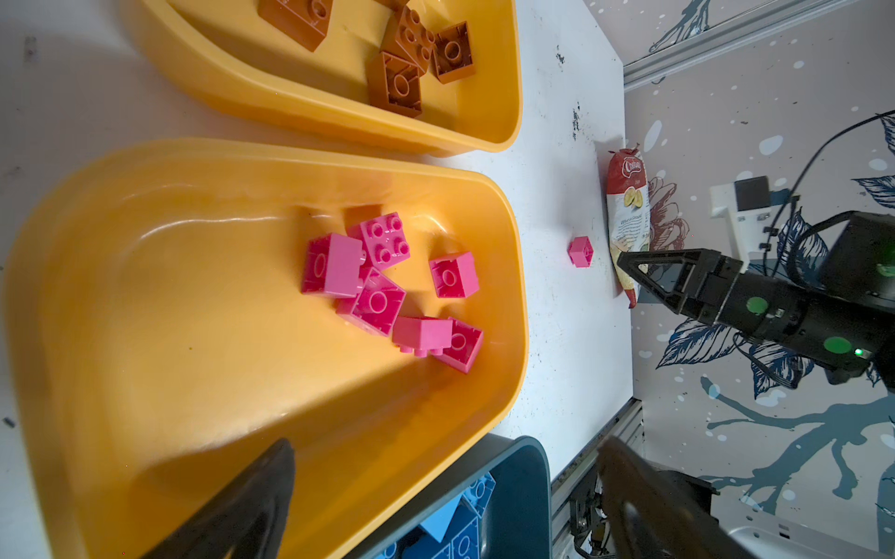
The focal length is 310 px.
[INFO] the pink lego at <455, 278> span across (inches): 1.5
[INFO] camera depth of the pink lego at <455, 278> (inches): 9.9
